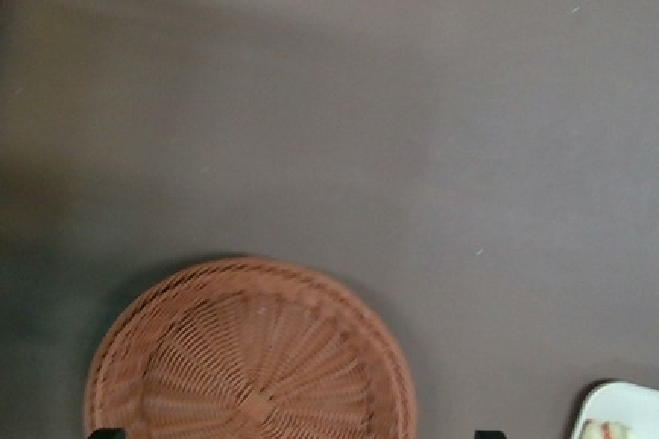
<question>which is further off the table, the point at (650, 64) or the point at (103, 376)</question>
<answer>point at (103, 376)</answer>
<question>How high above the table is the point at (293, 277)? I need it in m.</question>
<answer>0.053</answer>
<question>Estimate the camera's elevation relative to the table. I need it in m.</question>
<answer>0.549</answer>
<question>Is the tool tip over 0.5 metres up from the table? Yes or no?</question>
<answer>no</answer>
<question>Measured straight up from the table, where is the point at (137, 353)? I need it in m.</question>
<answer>0.027</answer>
